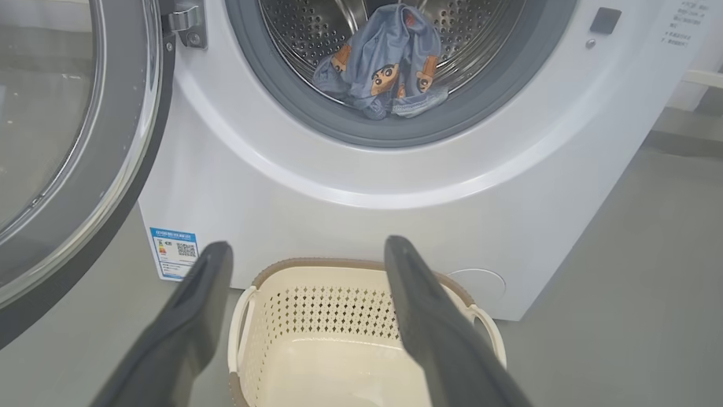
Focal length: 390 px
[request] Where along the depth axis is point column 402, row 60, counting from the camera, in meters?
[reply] I'd say 0.428 meters.
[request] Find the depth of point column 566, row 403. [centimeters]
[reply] Somewhere near 52.2 centimeters.
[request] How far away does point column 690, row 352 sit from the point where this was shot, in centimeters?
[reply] It's 60.8 centimeters away.
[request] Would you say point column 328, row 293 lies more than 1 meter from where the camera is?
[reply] no
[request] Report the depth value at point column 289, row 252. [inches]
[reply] Depth: 20.0 inches.
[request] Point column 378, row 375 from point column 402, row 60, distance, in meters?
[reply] Best guess: 0.405 meters.
